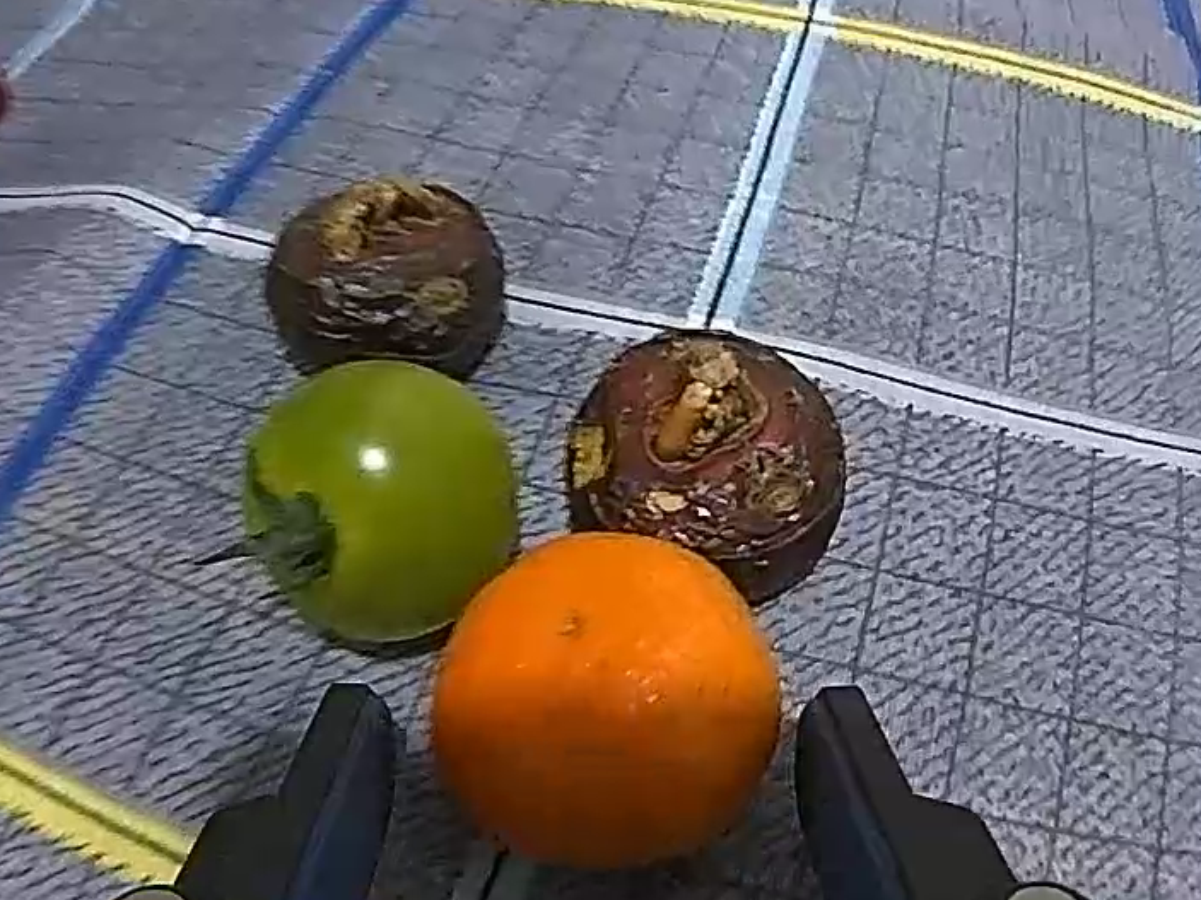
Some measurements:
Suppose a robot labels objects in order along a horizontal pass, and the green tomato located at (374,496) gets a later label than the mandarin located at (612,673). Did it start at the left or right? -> Right
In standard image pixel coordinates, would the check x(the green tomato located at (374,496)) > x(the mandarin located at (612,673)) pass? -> No
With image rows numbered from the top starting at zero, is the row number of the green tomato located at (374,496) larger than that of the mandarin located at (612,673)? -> No
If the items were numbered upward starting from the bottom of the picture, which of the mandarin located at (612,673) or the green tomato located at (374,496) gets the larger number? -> The green tomato
